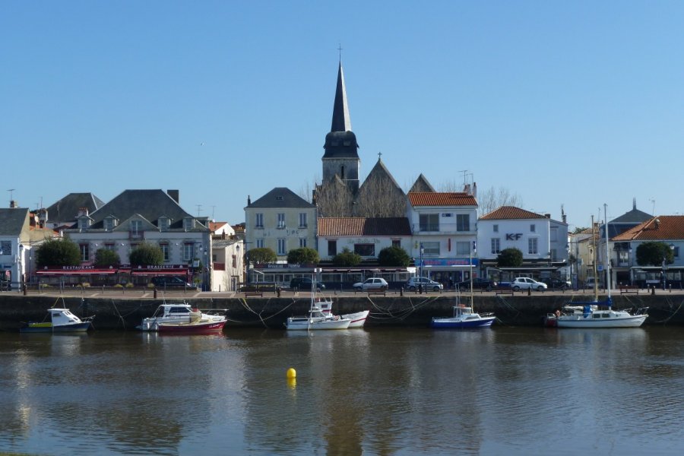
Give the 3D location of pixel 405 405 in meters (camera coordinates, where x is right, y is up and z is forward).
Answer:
(2.31, -6.46, 31.25)

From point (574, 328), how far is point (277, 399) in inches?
1084

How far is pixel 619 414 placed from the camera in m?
29.7

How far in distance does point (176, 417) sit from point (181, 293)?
30951 mm

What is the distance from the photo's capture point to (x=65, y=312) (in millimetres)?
53812

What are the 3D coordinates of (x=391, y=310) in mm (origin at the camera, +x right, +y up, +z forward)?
(3281, -5435, 56562)

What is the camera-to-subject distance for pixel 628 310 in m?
56.3

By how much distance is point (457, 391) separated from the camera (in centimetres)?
3369

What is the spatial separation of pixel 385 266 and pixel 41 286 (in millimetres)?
26231

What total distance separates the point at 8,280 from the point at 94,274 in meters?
6.36

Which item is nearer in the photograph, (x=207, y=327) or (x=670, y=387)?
(x=670, y=387)

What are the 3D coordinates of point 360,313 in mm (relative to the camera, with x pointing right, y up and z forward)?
(1198, -5501, 55219)

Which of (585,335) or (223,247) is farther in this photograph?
(223,247)

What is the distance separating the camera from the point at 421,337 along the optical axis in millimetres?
50844

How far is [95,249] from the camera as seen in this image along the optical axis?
69250mm

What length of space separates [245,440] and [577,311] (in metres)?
33.8

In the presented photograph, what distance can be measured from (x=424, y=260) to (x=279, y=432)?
45497 millimetres

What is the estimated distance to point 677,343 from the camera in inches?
1852

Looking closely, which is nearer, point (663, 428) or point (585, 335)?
point (663, 428)

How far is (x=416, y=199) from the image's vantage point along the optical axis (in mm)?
74750

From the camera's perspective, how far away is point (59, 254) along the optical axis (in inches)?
2616

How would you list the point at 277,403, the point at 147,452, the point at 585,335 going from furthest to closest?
the point at 585,335
the point at 277,403
the point at 147,452

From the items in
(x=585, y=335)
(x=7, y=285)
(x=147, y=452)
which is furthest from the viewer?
(x=7, y=285)
